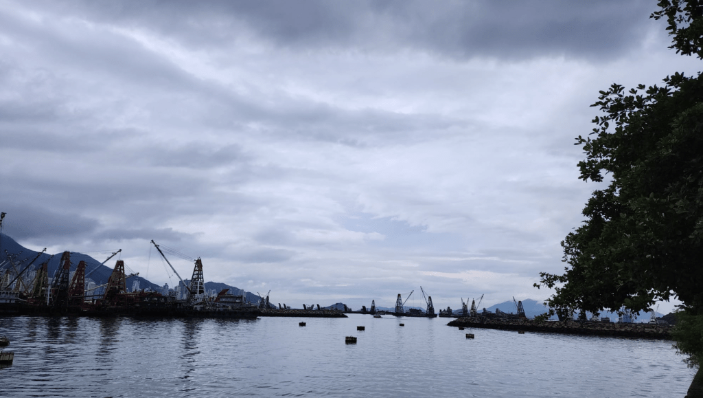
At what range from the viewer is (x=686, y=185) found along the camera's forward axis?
1458cm

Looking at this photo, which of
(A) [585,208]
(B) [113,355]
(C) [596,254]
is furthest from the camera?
(B) [113,355]

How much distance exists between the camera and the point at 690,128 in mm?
14641

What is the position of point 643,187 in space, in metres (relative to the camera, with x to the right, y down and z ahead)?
(11.37, -0.45, 16.59)

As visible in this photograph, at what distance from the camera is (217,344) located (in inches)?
3132

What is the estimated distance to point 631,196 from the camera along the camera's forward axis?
63.2ft

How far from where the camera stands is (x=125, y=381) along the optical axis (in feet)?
124

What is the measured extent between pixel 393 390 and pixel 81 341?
57.9m

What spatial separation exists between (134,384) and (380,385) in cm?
2221

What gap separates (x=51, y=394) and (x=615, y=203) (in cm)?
4059

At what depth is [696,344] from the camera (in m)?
42.9

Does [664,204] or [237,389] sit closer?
[664,204]

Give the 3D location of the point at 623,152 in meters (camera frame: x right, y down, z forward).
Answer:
(12.31, -2.09, 19.33)

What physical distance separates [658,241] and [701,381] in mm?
31081

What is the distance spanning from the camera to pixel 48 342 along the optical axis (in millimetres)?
65875

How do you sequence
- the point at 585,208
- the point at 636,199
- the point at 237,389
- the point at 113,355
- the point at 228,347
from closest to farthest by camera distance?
the point at 636,199 < the point at 585,208 < the point at 237,389 < the point at 113,355 < the point at 228,347

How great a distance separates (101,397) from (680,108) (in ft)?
129

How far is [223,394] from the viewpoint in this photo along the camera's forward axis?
34.8 meters

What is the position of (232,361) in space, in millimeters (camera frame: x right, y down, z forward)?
(-15667, 21310, 56062)

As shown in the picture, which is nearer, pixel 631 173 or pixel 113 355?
pixel 631 173

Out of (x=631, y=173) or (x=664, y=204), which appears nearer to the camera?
(x=664, y=204)

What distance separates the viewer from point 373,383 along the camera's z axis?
1684 inches

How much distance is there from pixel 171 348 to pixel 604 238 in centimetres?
6493
